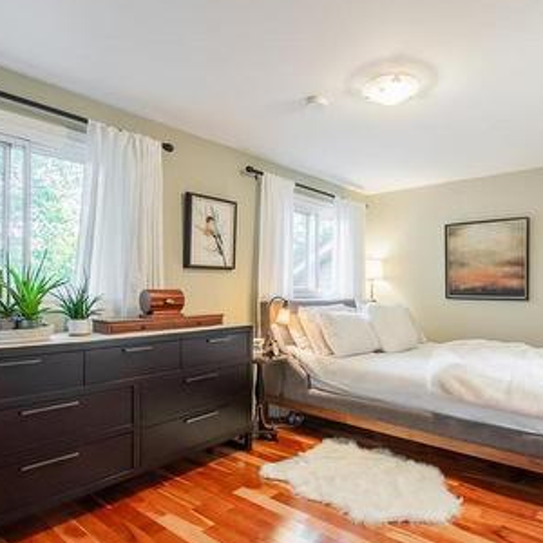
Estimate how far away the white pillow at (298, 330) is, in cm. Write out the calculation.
Endpoints: (291, 311), (307, 349)
True size ≈ 33.1 cm
Size in pixels = √((307 − 291)² + (349 − 311)²) = 41 px
Focal length ≈ 420 px
Distance = focal length × true size ÷ size in pixels = 420 × 33.1 ÷ 41 = 339.1 cm
